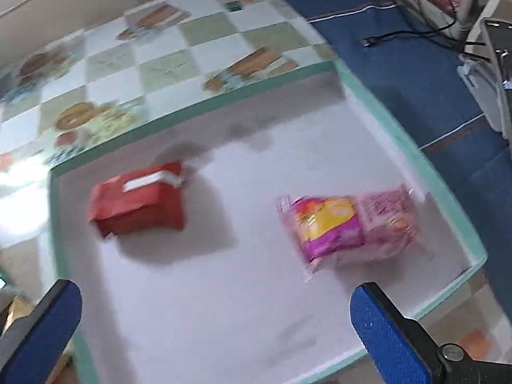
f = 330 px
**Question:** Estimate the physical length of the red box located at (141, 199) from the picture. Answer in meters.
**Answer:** approximately 0.073 meters

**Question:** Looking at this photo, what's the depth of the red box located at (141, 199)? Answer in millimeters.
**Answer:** approximately 233 millimeters

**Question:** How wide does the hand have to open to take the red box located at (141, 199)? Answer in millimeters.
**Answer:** approximately 46 millimeters

